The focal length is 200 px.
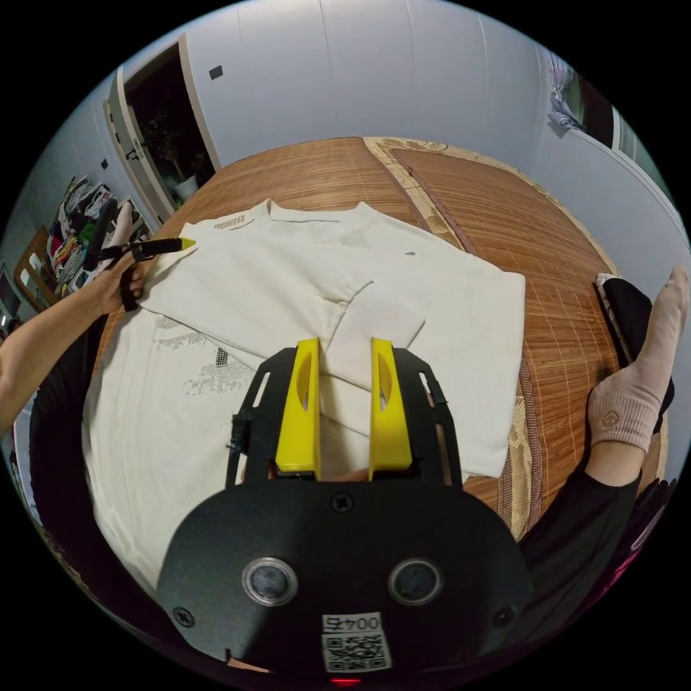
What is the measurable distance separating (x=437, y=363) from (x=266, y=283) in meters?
0.245

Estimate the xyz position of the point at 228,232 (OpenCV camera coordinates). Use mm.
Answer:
(-259, -256, 351)

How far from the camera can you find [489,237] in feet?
0.964

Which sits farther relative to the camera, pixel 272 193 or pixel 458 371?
pixel 272 193

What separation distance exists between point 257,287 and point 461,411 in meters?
0.294

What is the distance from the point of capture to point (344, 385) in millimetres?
194

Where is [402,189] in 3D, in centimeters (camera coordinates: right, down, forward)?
(13.3, -38.7, 38.7)

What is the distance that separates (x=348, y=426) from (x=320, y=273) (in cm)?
19.8

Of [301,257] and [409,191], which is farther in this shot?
[409,191]

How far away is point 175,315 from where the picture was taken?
262 millimetres

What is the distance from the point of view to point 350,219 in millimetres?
314

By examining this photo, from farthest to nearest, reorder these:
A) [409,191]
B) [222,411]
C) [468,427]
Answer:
[409,191] > [222,411] > [468,427]

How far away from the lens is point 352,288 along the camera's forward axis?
0.800ft

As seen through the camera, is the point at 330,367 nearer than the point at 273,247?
Yes

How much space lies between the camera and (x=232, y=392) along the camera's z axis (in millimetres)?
203

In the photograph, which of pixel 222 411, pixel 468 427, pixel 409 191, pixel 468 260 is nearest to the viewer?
pixel 468 427

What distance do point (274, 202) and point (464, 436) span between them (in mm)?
579

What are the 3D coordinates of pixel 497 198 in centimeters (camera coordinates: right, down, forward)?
(45.2, -45.2, 39.4)

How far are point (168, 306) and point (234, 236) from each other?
0.190 meters

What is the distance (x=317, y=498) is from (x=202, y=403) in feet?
0.742

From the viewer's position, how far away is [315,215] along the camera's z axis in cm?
33.8

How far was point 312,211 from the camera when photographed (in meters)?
0.347

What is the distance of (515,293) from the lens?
208 millimetres
